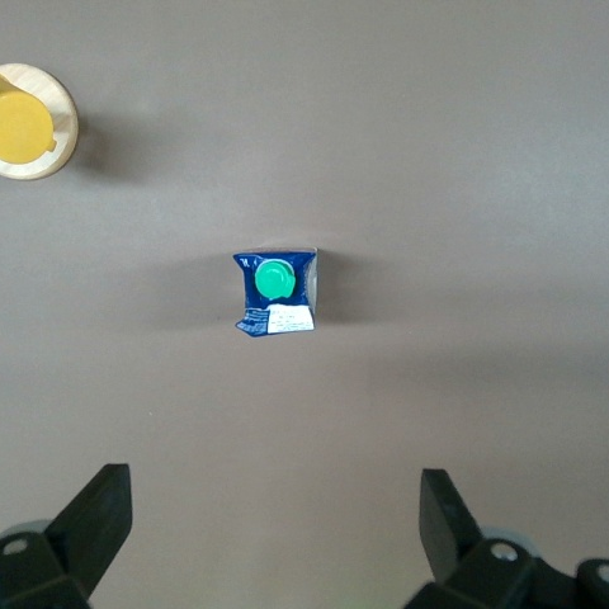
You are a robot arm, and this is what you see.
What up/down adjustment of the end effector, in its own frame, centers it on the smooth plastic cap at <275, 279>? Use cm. The gripper should go 6.5cm up.
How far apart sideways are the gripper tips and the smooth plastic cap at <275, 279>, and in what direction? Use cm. My estimate is 1.6cm to the left.
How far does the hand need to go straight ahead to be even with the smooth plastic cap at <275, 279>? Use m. 0.251m ahead.
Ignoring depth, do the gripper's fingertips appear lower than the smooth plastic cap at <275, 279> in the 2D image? Yes.
